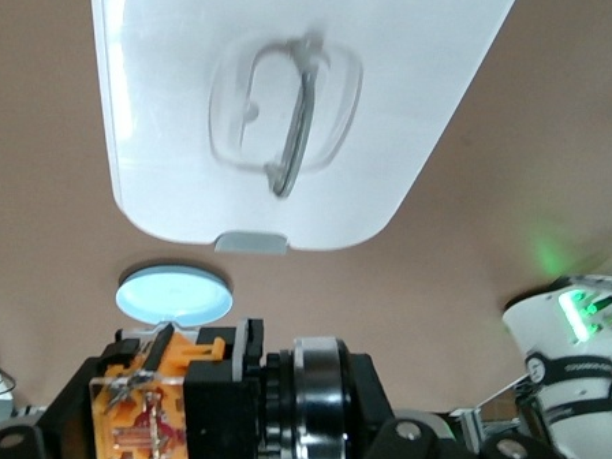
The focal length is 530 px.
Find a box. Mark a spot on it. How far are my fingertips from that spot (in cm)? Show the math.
Where the fingertips would meet: pixel (226, 374), depth ~ 16.4 cm
Box: pixel (231, 30), depth ~ 30.9 cm
Forward = object depth - fingertip depth = 30.9 - 16.4 = 14.5 cm
Right of the fingertips ~ -0.6 cm
Down from the fingertips ~ -14.8 cm
Total distance = sqrt(forward**2 + right**2 + down**2) = sqrt(14.5**2 + (-0.6)**2 + (-14.8)**2) = 20.7 cm
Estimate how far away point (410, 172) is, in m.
0.41
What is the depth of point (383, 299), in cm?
90.9
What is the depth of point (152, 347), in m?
0.14
